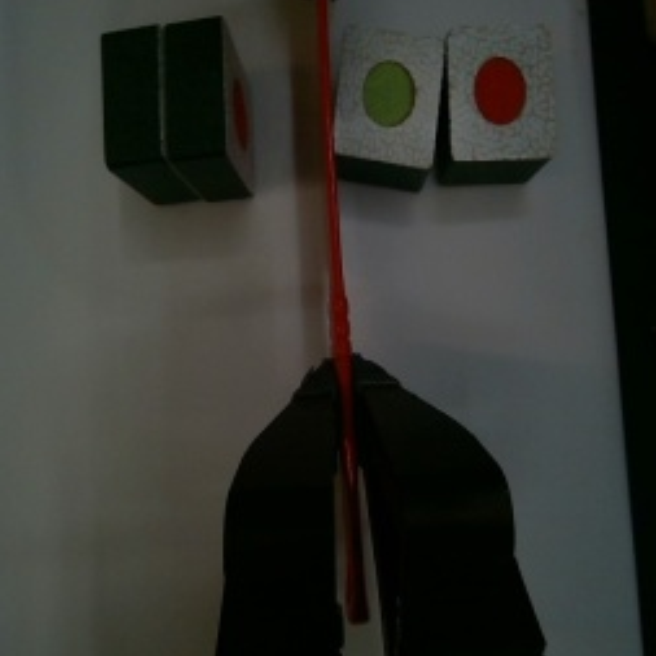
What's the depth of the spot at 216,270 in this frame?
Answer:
~0.143m
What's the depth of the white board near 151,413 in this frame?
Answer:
~0.143m
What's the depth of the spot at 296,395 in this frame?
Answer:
~0.106m
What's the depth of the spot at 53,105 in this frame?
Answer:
~0.149m
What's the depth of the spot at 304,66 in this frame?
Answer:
~0.144m
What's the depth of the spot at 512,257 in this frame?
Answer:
~0.137m
